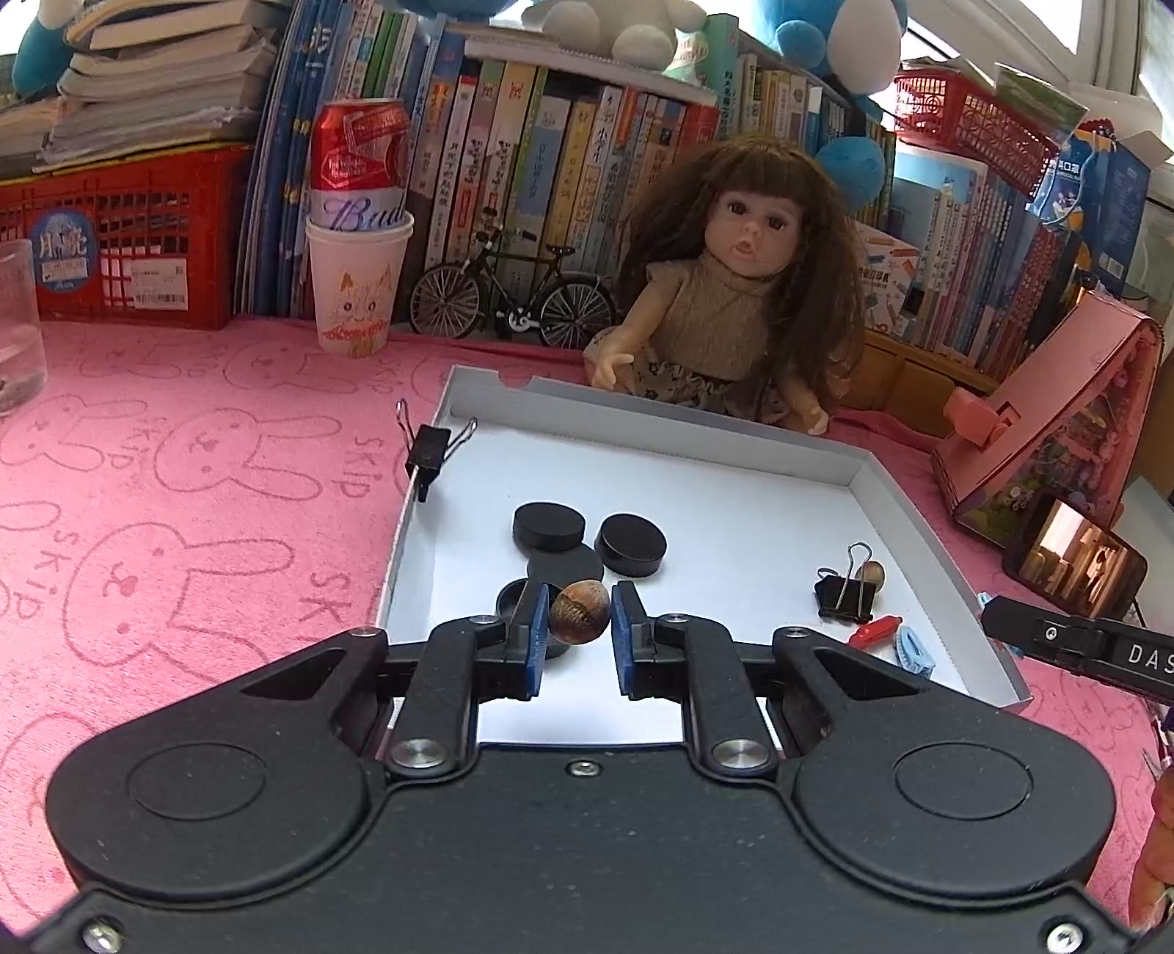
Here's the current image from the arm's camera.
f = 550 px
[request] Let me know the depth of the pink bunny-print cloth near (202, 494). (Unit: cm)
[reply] approximately 22.4cm
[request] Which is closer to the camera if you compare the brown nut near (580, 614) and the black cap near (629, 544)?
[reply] the brown nut
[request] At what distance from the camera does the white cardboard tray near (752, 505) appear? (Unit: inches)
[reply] approximately 13.2in
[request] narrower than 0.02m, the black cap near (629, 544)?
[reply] no
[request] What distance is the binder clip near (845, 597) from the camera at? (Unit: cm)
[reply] approximately 26.8cm
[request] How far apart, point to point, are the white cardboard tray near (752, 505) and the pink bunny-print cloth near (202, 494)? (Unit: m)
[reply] approximately 0.317m
